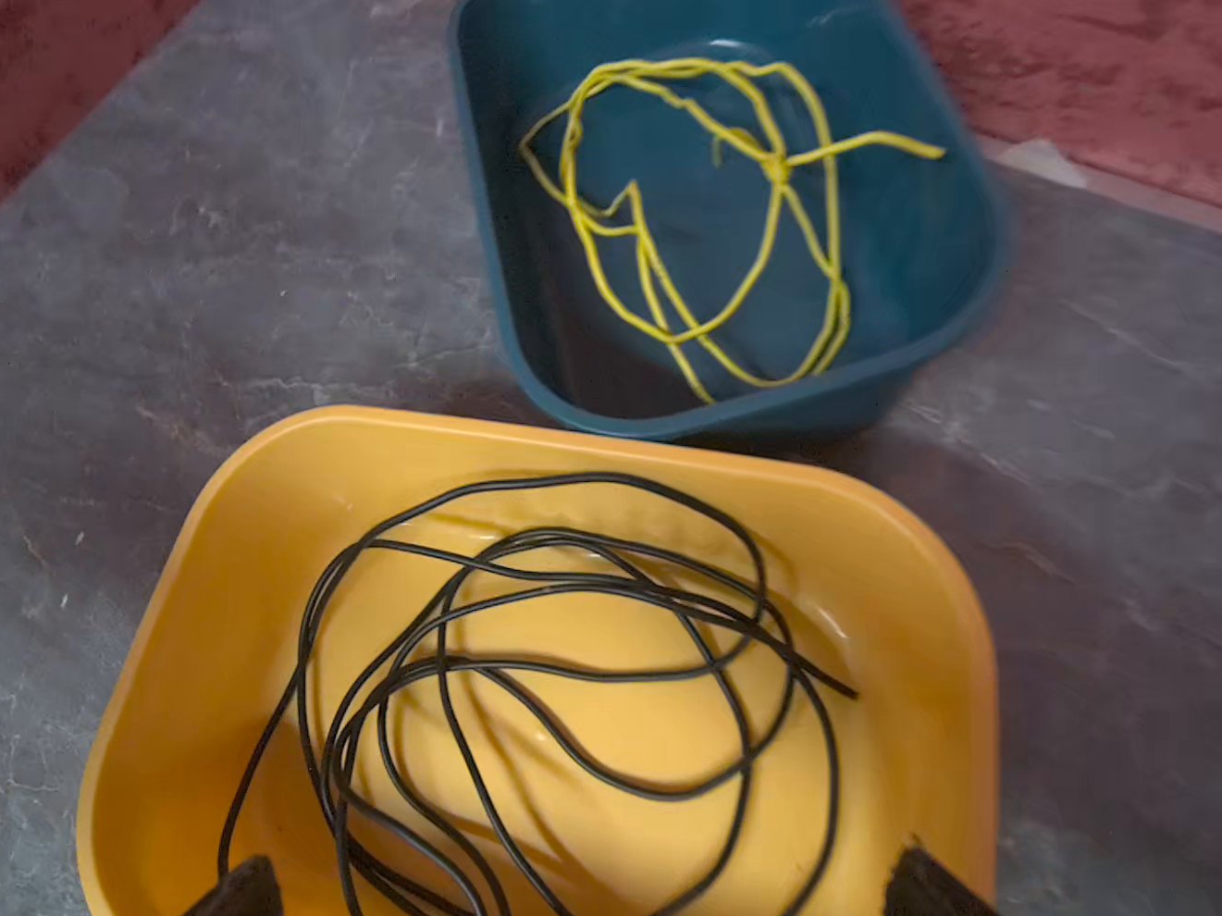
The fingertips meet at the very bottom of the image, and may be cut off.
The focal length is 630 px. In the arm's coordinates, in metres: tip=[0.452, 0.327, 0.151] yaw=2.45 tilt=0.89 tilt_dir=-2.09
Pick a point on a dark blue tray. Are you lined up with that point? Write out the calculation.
Dark blue tray: at (919, 210)
Going straight down, the gripper lands at: (643, 857)
Error right in the picture: about 0.111 m
Error up in the picture: about 0.196 m
Picture right, in the arm's axes = (cos(yaw), sin(yaw)) = (cos(2.45), sin(2.45)) = (-0.770, 0.638)
Picture up, in the arm's axes = (-sin(yaw), cos(yaw)) = (-0.638, -0.770)
Move = error right * picture right + error up * picture up = 0.111 * (-0.770, 0.638) + 0.196 * (-0.638, -0.770) = (-0.211, -0.080) m
Target = tip + move = (0.452, 0.327) + (-0.211, -0.080) = (0.241, 0.247) m
Length of the move = sqrt((-0.211)^2 + (-0.080)^2) = 0.226 m
Lined up (within 0.02 m)? 0.226 >= 0.02, so no
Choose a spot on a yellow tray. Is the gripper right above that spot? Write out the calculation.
Yellow tray: at (186, 726)
Going straight down, the gripper lands at: (643, 857)
Error right in the picture: about -0.155 m
Error up in the picture: about 0.040 m
Picture right, in the arm's axes = (cos(yaw), sin(yaw)) = (cos(2.45), sin(2.45)) = (-0.770, 0.638)
Picture up, in the arm's axes = (-sin(yaw), cos(yaw)) = (-0.638, -0.770)
Move = error right * picture right + error up * picture up = -0.155 * (-0.770, 0.638) + 0.040 * (-0.638, -0.770) = (0.094, -0.130) m
Target = tip + move = (0.452, 0.327) + (0.094, -0.130) = (0.546, 0.197) m
Length of the move = sqrt(0.094^2 + (-0.130)^2) = 0.160 m
Lined up (within 0.02 m)? 0.160 >= 0.02, so no
